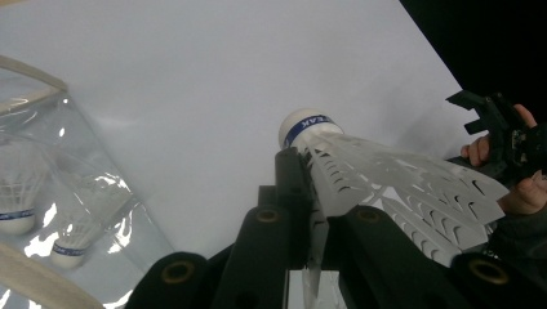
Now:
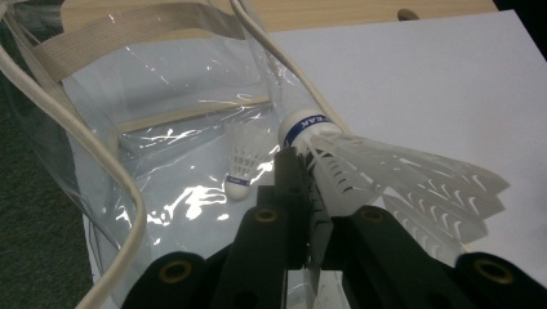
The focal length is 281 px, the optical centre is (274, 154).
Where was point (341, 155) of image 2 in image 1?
moved
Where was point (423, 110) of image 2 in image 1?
[258, 58]
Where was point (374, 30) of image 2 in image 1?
out of view
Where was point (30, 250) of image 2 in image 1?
out of view
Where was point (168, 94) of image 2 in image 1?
out of view
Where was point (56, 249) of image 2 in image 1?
out of view
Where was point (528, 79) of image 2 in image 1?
out of view
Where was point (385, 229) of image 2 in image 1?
on the gripper
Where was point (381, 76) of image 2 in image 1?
[200, 30]
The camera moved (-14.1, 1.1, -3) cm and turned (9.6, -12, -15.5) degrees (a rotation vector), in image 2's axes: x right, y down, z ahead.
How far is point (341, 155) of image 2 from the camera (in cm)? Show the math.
Same point in image 1: it moved, so can't triangulate
Depth by eye ≈ 12.3 cm
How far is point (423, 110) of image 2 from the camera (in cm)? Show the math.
Same point in image 1: (258, 58)
Lens distortion: small
Corrected for the turn = (258, 58) rotated by (-9.6, 12, 15.5) degrees = (336, 114)
Shift in x = 336 − 423 = -87 px
Pixels from centre = 336 − 274 = 62 px
Depth = (focal length × move right − pixels from centre × move ahead) ÷ shift = (281 × (-14.1) − 62 × (-3)) ÷ (-87) = (-3962.1 − (-186)) ÷ (-87) = -3776.1 ÷ (-87) = 43.4 cm
